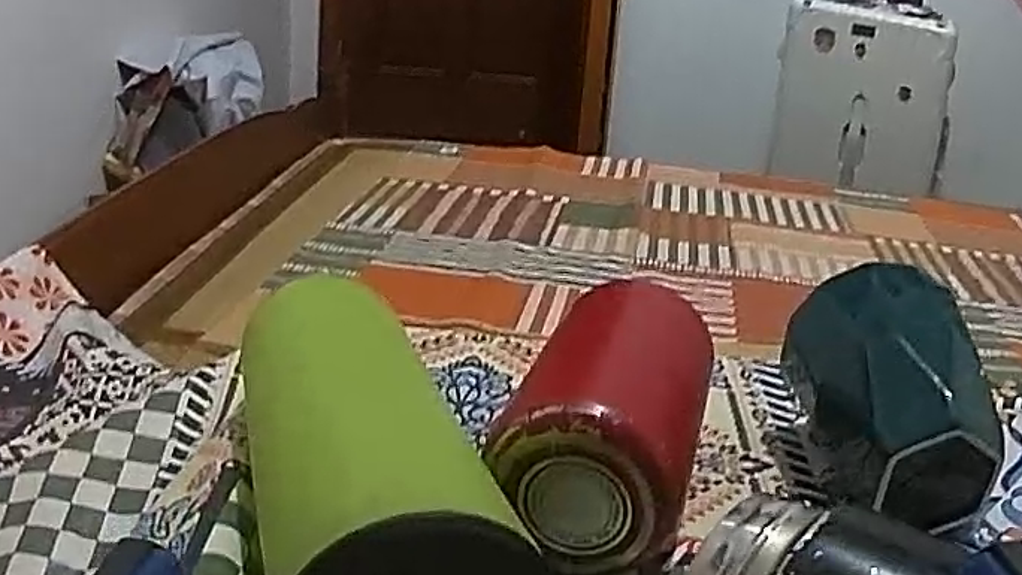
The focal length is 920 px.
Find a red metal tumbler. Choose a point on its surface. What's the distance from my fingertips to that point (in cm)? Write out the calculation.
Where the fingertips would meet: at (572, 526), depth ≈ 13.1 cm
Red metal tumbler: at (592, 445), depth ≈ 24.1 cm
Forward = object depth - fingertip depth = 24.1 - 13.1 = 11.0 cm
Right of the fingertips ≈ 0.5 cm
Down from the fingertips ≈ 0.7 cm
Total distance = √(forward² + right² + down²) = √(11.0² + 0.5² + 0.7²) = 11.0 cm
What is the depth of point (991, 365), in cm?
85.4
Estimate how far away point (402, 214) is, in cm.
112.6
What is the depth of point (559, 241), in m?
1.08
